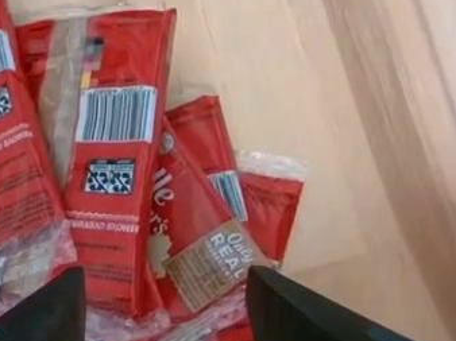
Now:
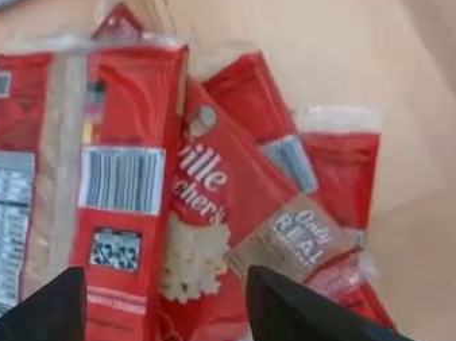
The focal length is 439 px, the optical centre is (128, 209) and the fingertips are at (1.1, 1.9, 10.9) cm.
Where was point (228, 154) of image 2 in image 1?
[178, 175]
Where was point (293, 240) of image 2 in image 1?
[222, 256]
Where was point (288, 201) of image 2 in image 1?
[223, 222]
